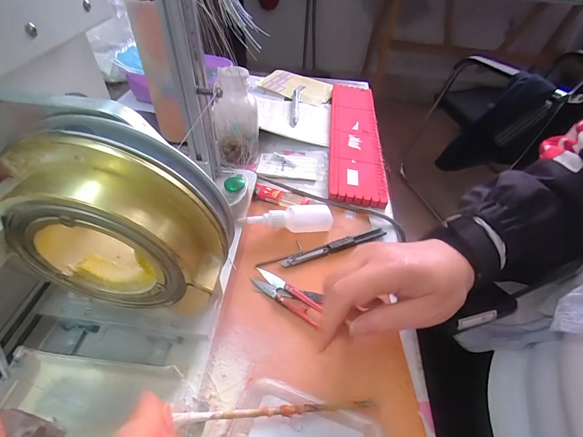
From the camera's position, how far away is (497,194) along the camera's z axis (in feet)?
0.94

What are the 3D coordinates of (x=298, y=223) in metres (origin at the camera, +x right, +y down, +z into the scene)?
(0.009, 0.006, 0.359)

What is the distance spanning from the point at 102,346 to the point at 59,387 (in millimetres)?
36

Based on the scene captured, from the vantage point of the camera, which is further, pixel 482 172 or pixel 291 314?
pixel 482 172

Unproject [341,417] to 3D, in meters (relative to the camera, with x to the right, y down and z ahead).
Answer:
(0.039, 0.157, 0.240)

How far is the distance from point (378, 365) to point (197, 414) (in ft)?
0.50

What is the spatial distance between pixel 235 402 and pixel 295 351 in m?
0.06

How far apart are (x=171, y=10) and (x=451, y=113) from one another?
1.16 m

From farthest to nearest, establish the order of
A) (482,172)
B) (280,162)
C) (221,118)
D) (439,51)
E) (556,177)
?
1. (482,172)
2. (439,51)
3. (280,162)
4. (221,118)
5. (556,177)

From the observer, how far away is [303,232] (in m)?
0.37

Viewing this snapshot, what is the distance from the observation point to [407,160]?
5.786 feet

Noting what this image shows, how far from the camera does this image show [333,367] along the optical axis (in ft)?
0.87

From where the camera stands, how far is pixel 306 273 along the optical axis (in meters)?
0.33

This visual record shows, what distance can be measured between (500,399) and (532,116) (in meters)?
0.87

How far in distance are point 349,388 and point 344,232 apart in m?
0.18

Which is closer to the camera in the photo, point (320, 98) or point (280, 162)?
point (280, 162)

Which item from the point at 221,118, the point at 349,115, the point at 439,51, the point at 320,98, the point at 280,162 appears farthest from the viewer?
the point at 439,51

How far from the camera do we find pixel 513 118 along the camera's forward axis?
2.925 feet

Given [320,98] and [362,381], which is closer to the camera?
[362,381]

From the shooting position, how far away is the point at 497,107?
2.978ft

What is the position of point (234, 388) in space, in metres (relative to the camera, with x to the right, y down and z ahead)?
(-0.047, 0.140, 0.251)

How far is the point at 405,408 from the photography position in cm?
24.9

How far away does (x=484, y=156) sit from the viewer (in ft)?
3.31
